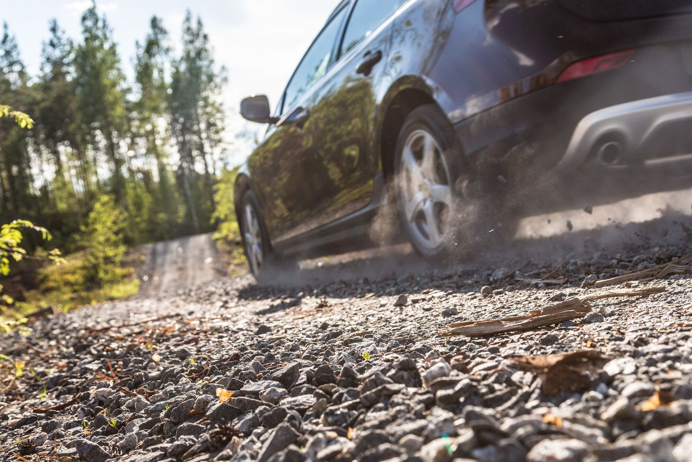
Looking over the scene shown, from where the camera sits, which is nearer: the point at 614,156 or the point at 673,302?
the point at 673,302

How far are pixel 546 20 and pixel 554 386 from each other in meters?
1.74

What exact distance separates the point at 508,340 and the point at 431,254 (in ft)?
5.23

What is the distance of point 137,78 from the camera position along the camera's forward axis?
1357 inches

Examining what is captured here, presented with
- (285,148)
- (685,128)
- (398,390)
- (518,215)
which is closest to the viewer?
(398,390)

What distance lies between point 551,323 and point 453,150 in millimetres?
1309

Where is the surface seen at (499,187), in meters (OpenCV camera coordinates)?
(0.78, -0.22, 2.56)

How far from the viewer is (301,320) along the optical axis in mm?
2777

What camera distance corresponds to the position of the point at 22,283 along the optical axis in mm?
18797

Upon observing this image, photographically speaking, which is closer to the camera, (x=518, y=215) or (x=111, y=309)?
(x=518, y=215)

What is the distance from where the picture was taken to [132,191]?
1474 inches

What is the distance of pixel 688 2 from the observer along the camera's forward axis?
208cm

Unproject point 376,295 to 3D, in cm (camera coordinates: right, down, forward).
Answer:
(18, 39, 304)

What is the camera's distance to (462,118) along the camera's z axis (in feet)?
8.26

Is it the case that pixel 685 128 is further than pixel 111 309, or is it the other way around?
pixel 111 309

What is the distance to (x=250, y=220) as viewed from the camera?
6.08 m

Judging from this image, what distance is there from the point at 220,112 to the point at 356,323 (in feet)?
109

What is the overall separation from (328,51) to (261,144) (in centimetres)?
155

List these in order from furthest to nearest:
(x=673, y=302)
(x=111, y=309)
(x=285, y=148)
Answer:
(x=111, y=309) → (x=285, y=148) → (x=673, y=302)

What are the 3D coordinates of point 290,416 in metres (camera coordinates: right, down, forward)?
(-0.13, 0.43, 1.15)

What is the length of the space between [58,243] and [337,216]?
112 feet

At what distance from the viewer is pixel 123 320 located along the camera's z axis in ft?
16.0

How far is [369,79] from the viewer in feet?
10.4
